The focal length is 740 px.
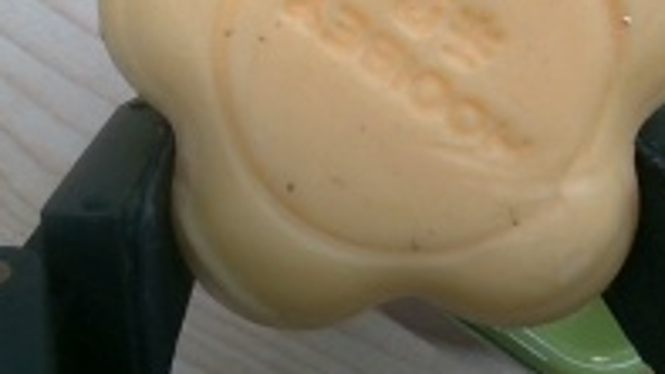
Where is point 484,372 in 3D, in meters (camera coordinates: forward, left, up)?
(0.173, -0.035, -0.042)

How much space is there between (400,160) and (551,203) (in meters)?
0.016

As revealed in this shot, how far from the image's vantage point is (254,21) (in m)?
0.071

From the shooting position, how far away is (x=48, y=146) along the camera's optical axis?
0.529 feet

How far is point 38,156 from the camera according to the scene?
0.161 metres

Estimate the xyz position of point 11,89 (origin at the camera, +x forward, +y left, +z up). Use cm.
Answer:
(16.0, 7.0, 2.2)

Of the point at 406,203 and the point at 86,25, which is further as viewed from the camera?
the point at 86,25

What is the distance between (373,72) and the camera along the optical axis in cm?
7.2

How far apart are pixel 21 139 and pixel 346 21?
4.46 inches

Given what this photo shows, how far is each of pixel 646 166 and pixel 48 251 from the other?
63 millimetres

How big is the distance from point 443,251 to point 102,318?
1.35 inches

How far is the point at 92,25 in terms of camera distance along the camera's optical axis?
161mm

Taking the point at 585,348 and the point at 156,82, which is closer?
the point at 156,82

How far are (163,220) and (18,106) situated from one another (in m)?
0.097

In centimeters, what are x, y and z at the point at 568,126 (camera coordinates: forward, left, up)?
(7.3, -2.4, 0.6)

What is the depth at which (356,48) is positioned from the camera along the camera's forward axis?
0.234ft

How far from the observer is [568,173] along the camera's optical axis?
0.246 feet

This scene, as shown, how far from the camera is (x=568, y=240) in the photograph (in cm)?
7.6

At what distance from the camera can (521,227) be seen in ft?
0.247

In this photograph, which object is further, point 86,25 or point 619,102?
point 86,25
